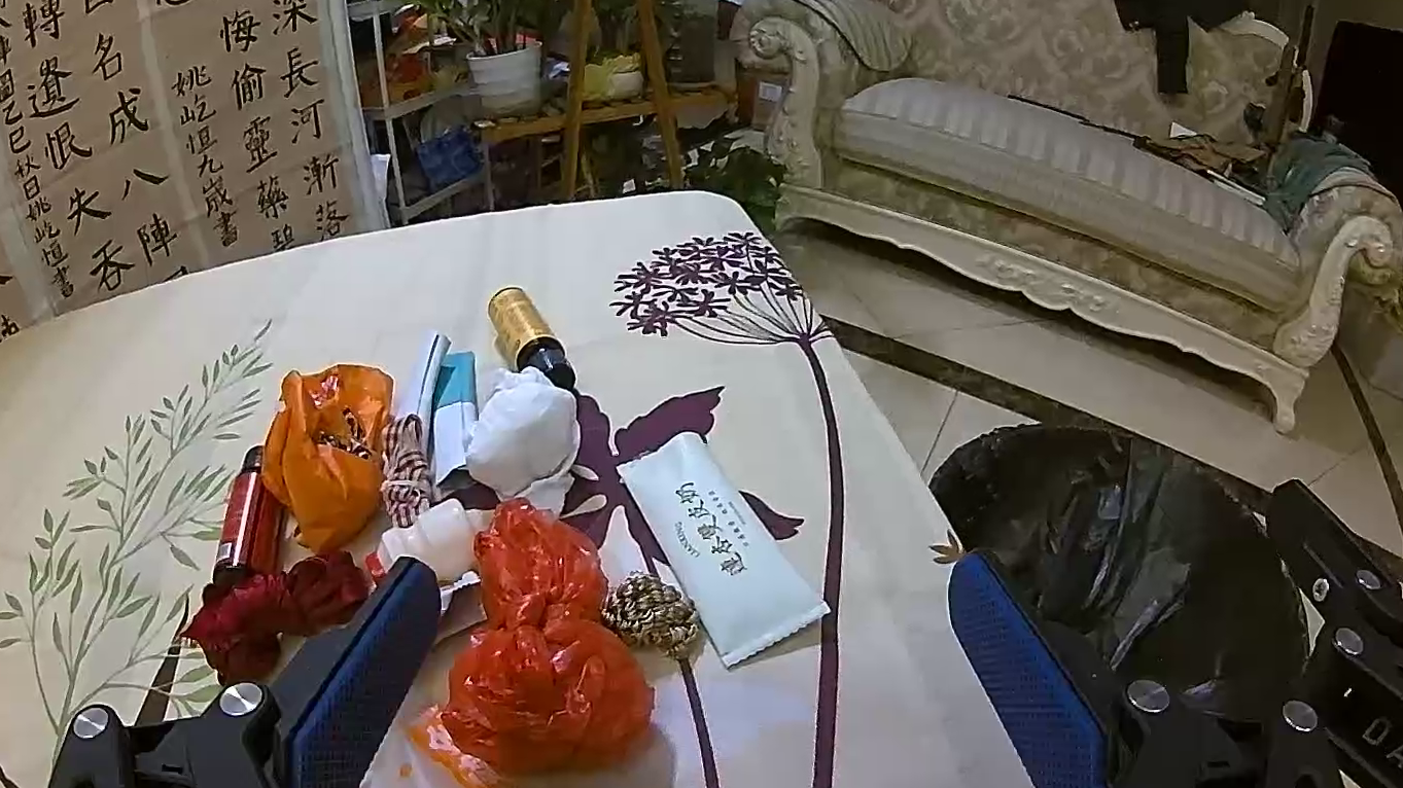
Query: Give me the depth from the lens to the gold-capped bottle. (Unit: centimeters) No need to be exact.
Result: 28 cm
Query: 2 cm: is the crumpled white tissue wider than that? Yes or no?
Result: Yes
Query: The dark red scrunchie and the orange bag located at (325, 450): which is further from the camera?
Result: The orange bag
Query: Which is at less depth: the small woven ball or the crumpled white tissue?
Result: The small woven ball
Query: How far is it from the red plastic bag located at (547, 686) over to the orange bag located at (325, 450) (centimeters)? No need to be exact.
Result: 13 cm
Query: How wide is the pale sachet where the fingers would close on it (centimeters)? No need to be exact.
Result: 3 cm
